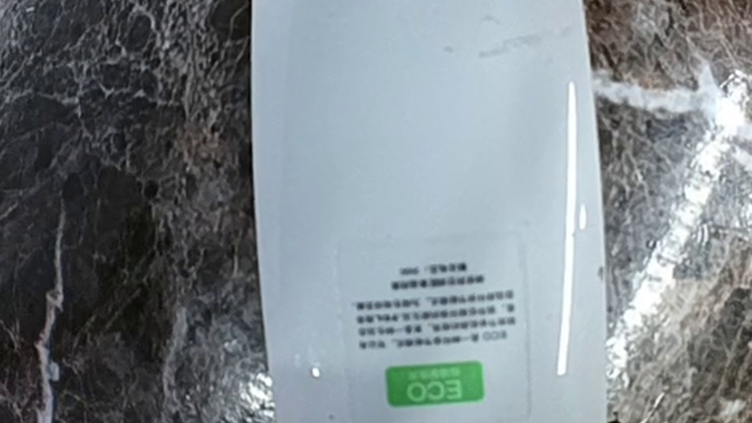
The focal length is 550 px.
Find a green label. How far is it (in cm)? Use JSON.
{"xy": [422, 385], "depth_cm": 7.9}
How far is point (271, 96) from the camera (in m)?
0.083
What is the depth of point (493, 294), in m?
0.080
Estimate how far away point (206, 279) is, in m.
0.098
